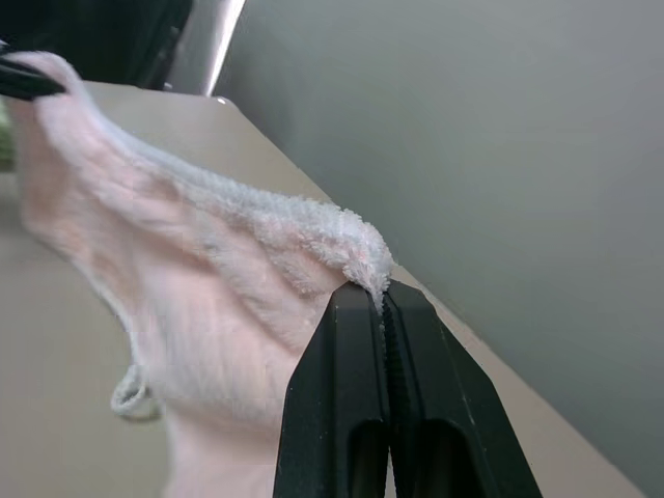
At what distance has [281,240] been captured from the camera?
0.11 metres

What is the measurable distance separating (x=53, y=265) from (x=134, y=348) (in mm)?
123

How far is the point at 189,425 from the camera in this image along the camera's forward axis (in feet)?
0.86

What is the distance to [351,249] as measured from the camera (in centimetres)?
9.7

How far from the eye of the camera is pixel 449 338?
2.90 inches

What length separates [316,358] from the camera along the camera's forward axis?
70mm

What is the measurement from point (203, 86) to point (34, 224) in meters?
0.78

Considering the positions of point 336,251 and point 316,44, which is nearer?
point 336,251

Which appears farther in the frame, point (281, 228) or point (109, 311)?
point (109, 311)

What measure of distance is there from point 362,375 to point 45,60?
0.36 meters

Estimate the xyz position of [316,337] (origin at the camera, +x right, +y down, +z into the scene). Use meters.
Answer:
(-0.002, 0.016, 0.075)

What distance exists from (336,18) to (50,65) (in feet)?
2.18

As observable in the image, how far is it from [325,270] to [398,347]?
3.5cm

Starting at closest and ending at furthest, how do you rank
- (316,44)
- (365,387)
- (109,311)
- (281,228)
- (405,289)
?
(365,387)
(405,289)
(281,228)
(109,311)
(316,44)

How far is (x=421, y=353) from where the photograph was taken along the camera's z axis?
7.0 cm

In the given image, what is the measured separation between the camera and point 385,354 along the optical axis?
0.07 meters

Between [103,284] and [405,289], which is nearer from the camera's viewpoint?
[405,289]

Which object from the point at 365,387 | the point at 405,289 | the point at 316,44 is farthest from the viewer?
the point at 316,44

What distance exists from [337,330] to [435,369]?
0.058 ft

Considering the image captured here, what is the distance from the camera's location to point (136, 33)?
2.739ft

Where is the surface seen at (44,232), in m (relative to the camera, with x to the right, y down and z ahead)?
(-0.261, -0.014, 0.373)

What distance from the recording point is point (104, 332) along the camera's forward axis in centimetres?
34.0

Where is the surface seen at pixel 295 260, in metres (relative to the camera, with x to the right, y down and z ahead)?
(-0.008, 0.003, 0.108)
